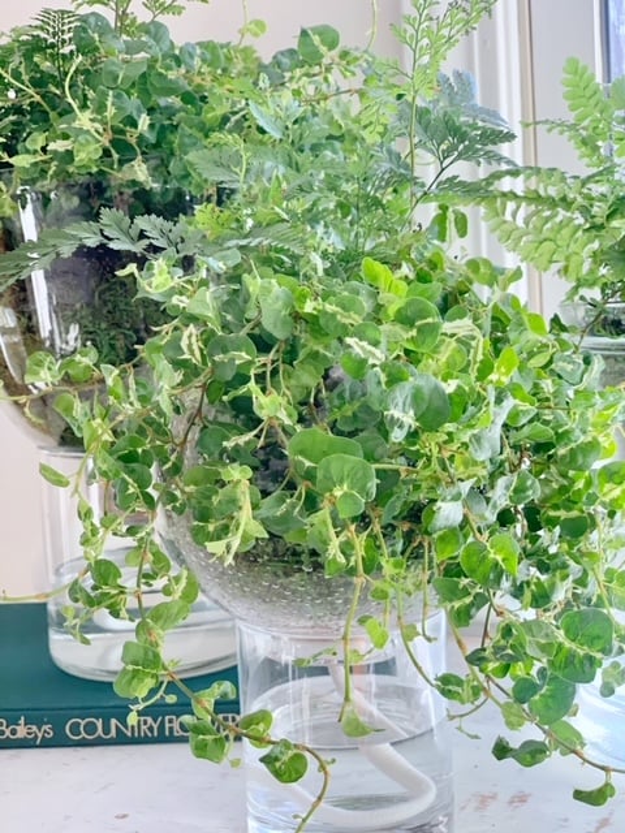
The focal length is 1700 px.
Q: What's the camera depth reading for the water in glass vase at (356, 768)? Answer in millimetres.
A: approximately 770 millimetres
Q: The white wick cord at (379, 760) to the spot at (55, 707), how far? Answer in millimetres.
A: approximately 241 millimetres
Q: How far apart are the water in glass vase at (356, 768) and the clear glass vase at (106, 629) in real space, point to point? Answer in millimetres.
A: approximately 299 millimetres
